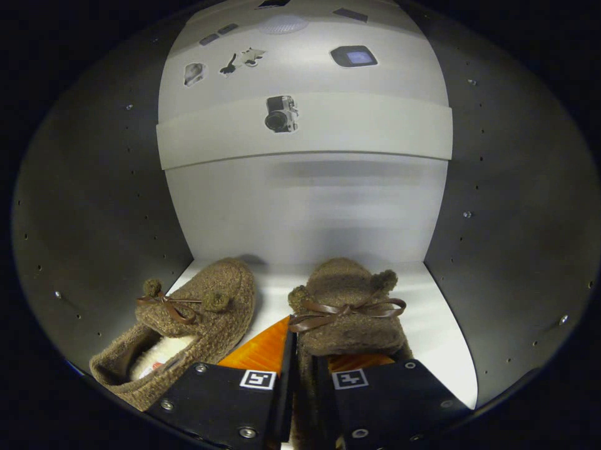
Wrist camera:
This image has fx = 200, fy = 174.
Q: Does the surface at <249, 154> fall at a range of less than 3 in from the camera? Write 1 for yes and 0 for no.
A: 0
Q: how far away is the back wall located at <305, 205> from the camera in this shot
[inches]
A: approx. 8.5 in
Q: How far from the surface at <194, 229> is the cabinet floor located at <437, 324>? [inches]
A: approx. 12.5 in
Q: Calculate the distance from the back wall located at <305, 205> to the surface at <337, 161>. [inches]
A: approx. 2.5 in
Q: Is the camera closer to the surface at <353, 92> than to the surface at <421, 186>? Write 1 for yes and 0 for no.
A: 1
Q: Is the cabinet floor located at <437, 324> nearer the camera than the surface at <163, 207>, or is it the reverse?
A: the cabinet floor located at <437, 324>
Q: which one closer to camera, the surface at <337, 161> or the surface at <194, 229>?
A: the surface at <337, 161>
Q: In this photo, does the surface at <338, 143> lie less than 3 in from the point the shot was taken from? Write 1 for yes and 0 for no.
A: 0
